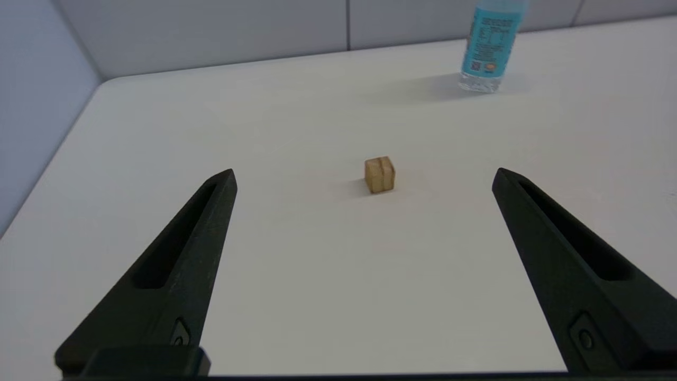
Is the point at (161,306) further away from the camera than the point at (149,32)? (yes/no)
no
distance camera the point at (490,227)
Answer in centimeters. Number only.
32.1
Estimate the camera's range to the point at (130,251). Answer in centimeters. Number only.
31.8
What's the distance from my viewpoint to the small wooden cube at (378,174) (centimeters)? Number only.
34.2
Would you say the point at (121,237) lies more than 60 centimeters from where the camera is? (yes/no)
no
